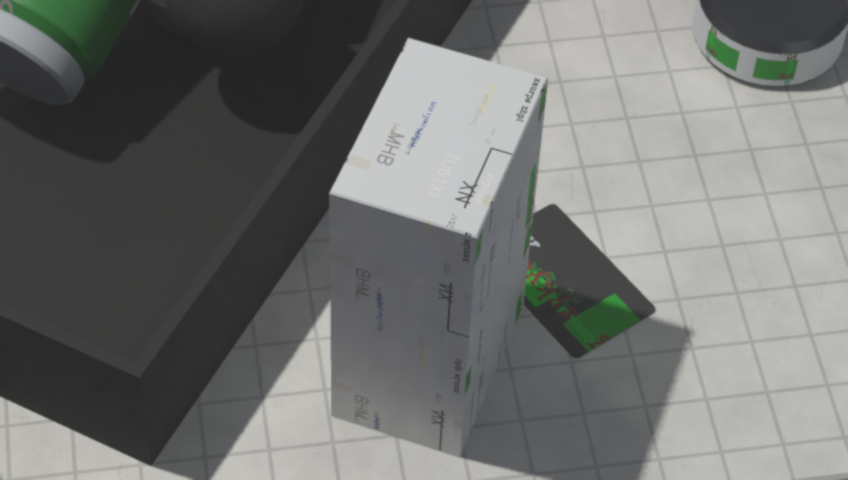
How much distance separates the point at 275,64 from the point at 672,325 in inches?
10.59

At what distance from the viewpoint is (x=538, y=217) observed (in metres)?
1.137

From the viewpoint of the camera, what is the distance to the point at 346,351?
1.010 m

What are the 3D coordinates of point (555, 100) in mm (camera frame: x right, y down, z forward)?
(72, -77, 1189)

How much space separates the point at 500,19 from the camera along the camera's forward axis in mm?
1226

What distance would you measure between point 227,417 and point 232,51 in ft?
0.639

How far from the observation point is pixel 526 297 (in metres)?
1.104

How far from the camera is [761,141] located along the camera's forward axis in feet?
3.855

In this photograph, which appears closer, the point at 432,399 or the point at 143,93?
the point at 432,399

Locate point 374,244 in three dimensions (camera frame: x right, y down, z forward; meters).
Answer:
(-0.021, 0.002, 0.939)

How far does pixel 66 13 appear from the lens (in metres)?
1.092

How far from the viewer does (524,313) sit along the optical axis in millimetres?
1099

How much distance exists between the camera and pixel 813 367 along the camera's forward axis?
108.4cm

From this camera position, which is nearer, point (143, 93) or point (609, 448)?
point (609, 448)

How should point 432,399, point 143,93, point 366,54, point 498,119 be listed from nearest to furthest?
point 498,119
point 432,399
point 366,54
point 143,93

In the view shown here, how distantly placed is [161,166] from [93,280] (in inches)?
3.21

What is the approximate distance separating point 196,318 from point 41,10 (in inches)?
7.40

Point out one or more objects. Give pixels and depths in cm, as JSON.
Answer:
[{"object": "card", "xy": [577, 286], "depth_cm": 111.0}]
